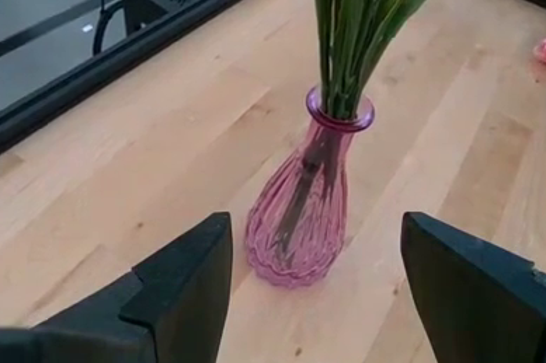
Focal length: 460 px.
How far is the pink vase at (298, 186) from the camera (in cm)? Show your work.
Actual span ≈ 5.1 cm
Endpoints: (269, 179), (347, 198)
Span in the image = √((347 − 269)² + (198 − 179)²) = 80 px
Depth = focal length × actual span / span in the image = 460 × 5.1 / 80 = 29.3 cm
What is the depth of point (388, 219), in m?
0.375
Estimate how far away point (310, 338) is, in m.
0.302
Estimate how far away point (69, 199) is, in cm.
34.2
